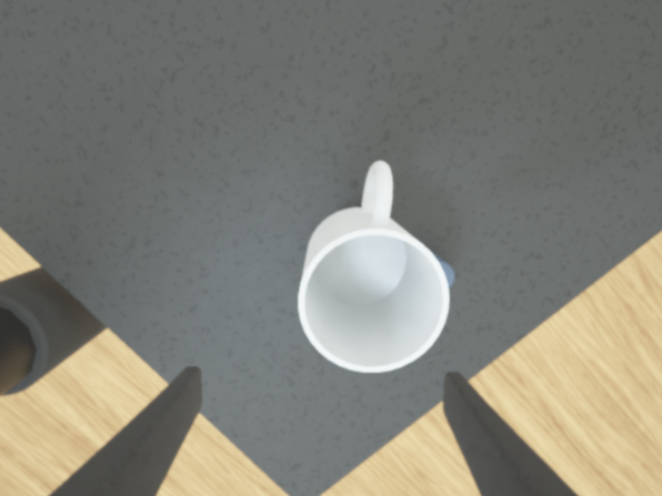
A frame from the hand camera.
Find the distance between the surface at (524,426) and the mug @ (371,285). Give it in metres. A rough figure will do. 1.33 m or so.
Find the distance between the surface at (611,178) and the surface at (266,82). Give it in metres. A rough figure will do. 0.28 m or so.
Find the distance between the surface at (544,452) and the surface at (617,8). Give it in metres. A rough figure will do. 1.49 m or so.
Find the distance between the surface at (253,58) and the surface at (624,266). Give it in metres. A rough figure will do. 1.37 m or so.
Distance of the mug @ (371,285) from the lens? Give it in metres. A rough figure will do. Estimated at 0.33 m.
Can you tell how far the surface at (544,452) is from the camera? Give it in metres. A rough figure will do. About 1.37 m from the camera.
